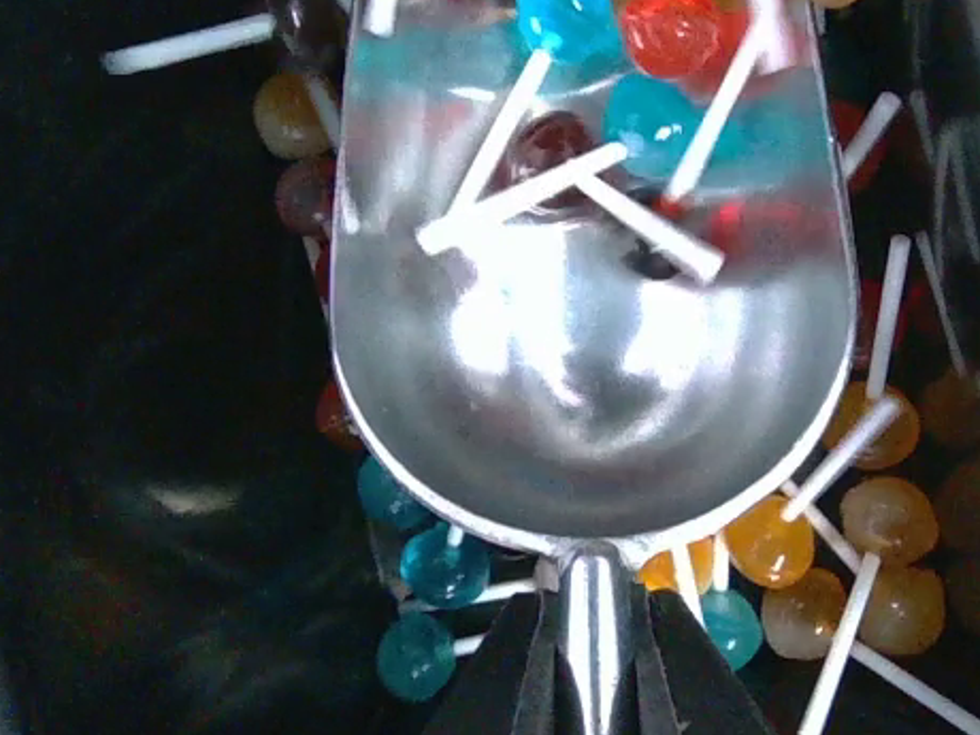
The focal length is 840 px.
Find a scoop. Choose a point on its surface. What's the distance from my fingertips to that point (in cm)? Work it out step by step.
Where the fingertips would meet: pixel (597, 641), depth ≈ 9.5 cm
Scoop: pixel (586, 410), depth ≈ 9.9 cm
Forward = object depth - fingertip depth = 9.9 - 9.5 = 0.4 cm
Right of the fingertips ≈ -0.1 cm
Down from the fingertips ≈ -2.6 cm
Straight-line distance = √(forward² + right² + down²) = √(0.4² + (-0.1)² + (-2.6)²) = 2.6 cm
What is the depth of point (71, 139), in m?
0.095
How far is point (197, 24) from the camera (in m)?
0.122
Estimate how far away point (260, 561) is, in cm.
12.0
